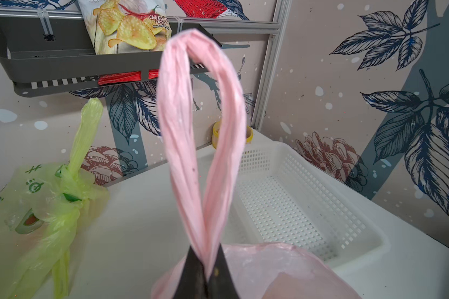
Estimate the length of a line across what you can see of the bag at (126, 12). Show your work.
Physical size ≈ 15.4 cm
Edges: (82, 15), (164, 10)
Size in pixels = √((164 - 82)² + (15 - 10)²) = 82 px
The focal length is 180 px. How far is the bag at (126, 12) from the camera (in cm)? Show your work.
Distance from the camera = focal length · physical size / size in pixels = 180 · 15.4 / 82 = 33.8 cm
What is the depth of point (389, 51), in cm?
50.7
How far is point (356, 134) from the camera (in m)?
0.62
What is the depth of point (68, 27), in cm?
34.7
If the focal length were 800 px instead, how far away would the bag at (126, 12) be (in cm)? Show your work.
Distance from the camera = focal length · physical size / size in pixels = 800 · 15.4 / 82 = 150.2 cm
